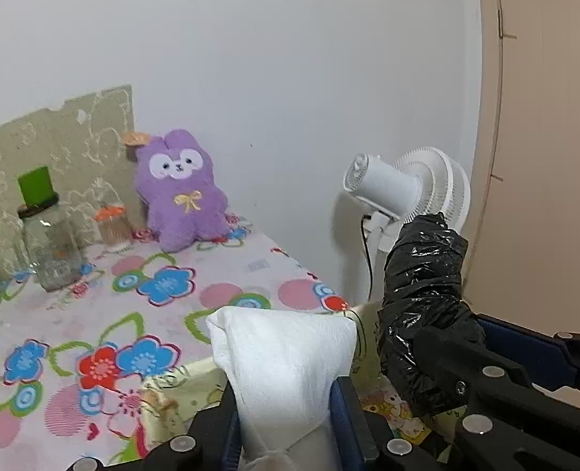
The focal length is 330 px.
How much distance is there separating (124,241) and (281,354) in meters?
0.52

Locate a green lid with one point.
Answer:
(36, 186)

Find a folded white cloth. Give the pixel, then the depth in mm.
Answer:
(284,368), 96 mm

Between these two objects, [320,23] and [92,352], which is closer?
[92,352]

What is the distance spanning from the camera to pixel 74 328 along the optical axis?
33.7cm

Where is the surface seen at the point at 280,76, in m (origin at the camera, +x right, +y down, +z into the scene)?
(-0.019, -0.344, 0.645)

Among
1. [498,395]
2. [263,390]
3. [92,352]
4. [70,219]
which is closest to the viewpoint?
[498,395]

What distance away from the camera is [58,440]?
0.20 metres

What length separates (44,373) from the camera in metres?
0.27

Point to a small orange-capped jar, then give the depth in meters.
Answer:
[112, 227], 0.497 meters

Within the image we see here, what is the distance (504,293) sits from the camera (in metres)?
1.00

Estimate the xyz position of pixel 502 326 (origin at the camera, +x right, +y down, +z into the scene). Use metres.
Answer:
(0.089, 0.033, 0.111)

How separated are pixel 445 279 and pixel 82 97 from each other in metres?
0.61

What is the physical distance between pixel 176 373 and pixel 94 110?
533 millimetres

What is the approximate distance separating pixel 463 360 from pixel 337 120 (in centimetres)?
73.9

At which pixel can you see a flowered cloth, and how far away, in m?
(33, 352), 0.295 m

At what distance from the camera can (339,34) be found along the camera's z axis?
26.20 inches

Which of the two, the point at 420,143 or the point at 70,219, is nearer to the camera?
the point at 70,219

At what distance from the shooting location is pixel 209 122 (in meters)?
0.61

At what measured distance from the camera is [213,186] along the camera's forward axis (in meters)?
0.55

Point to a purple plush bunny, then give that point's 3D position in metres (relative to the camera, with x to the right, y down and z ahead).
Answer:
[181,193], at (-0.172, -0.072, 0.503)

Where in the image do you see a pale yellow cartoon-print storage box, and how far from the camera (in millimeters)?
(171,384), 156 millimeters

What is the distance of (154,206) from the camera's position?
1.642 feet
